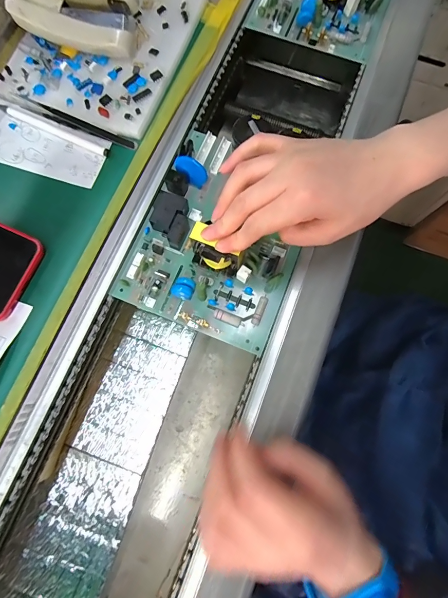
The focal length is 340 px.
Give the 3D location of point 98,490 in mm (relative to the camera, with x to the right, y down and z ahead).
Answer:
(-128, 196, 356)

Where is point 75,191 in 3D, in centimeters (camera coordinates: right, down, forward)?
(-13.9, -10.0, 31.5)

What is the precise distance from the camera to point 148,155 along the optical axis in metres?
0.318

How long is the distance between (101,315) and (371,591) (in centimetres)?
27.2

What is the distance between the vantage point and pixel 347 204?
0.728 ft

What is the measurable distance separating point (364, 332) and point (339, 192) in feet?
0.892

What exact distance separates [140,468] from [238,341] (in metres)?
0.182

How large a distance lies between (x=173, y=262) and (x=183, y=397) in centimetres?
16.2

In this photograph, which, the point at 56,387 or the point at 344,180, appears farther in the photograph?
the point at 56,387

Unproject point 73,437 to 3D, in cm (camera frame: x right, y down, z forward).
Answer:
(-16.0, 14.7, 36.8)

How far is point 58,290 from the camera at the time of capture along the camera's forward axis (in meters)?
0.295

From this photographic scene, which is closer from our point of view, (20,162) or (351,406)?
(20,162)

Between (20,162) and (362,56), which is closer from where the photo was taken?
(20,162)

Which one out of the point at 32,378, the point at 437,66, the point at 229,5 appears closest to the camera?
the point at 32,378

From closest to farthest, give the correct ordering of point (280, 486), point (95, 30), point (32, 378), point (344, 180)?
point (280, 486), point (344, 180), point (32, 378), point (95, 30)

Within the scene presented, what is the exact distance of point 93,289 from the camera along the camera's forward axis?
0.296 meters

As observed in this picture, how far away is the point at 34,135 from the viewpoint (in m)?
0.329

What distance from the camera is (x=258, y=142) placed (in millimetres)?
240

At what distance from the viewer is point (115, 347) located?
0.389 meters

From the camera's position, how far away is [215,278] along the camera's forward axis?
0.309 metres

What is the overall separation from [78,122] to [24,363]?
0.227 m

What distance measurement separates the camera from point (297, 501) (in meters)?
0.194

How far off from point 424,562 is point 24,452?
0.361 metres
